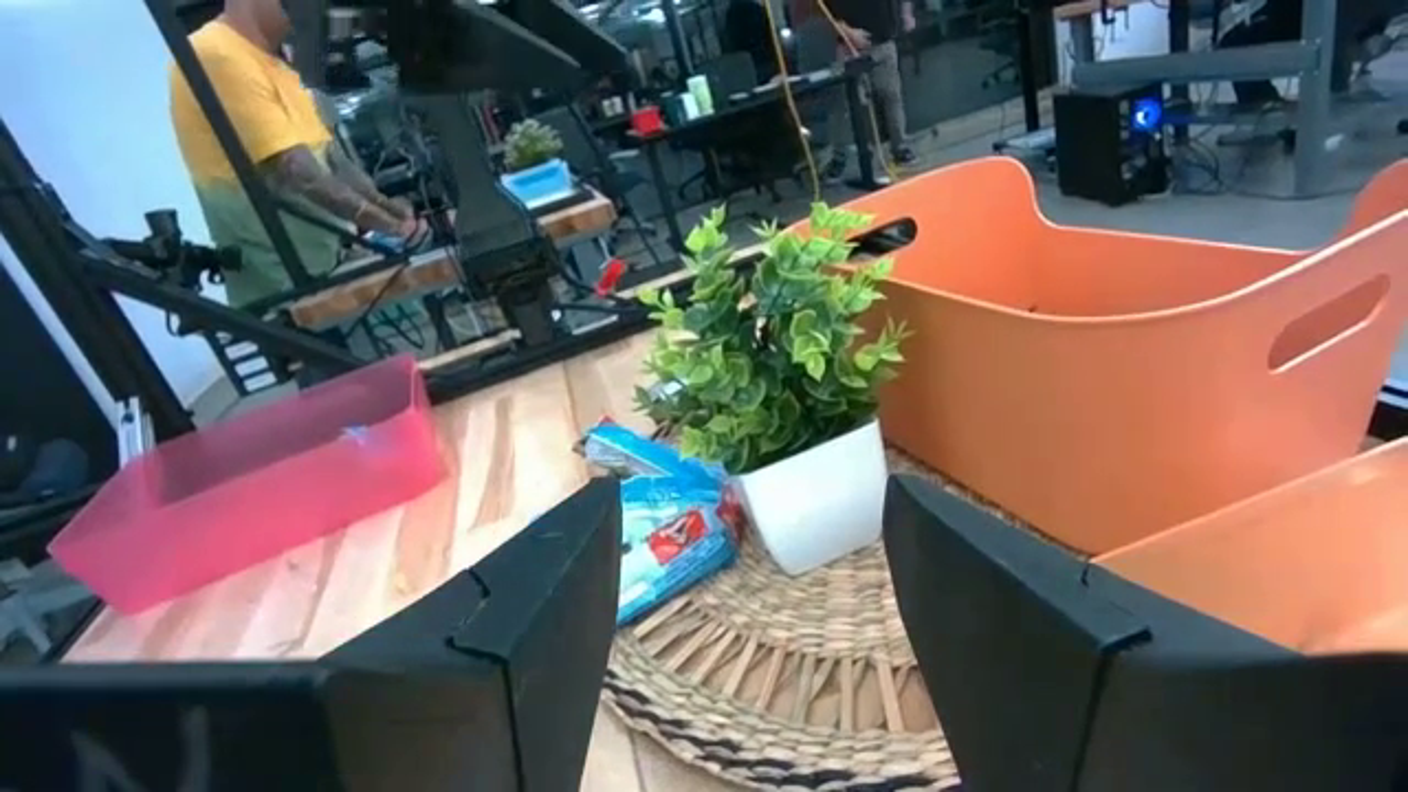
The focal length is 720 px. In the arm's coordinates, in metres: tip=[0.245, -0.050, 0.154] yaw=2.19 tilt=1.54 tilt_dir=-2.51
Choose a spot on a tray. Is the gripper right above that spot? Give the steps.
Tray: at (749, 595)
Spot straight below the gripper: below the image
Gap right in the image ≈ -0.038 m
Gap up in the image ≈ 0.184 m
Image right, in the arm's axes = (cos(yaw), sin(yaw)) = (cos(2.19), sin(2.19)) = (-0.580, 0.814)
Image up, in the arm's axes = (-sin(yaw), cos(yaw)) = (-0.814, -0.580)
Move = gap right × image right + gap up × image up = -0.038 × (-0.580, 0.814) + 0.184 × (-0.814, -0.580) = (-0.128, -0.138) m
Target = tip + move = (0.245, -0.050) + (-0.128, -0.138) = (0.117, -0.188) m
Distance to move = √((-0.128)² + (-0.138)²) = 0.188 m
Lined up (within 0.02 m)? 0.188 ≥ 0.02, so no
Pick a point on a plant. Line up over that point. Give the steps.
Plant: at (771, 361)
Spot straight below the gripper: below the image
Gap right in the image ≈ 0.003 m
Gap up in the image ≈ 0.178 m
Image right, in the arm's axes = (cos(yaw), sin(yaw)) = (cos(2.19), sin(2.19)) = (-0.580, 0.814)
Image up, in the arm's axes = (-sin(yaw), cos(yaw)) = (-0.814, -0.580)
Move = gap right × image right + gap up × image up = 0.003 × (-0.580, 0.814) + 0.178 × (-0.814, -0.580) = (-0.147, -0.101) m
Target = tip + move = (0.245, -0.050) + (-0.147, -0.101) = (0.098, -0.151) m
Distance to move = √((-0.147)² + (-0.101)²) = 0.178 m
Lined up already (within 0.02 m)? 0.178 ≥ 0.02, so no
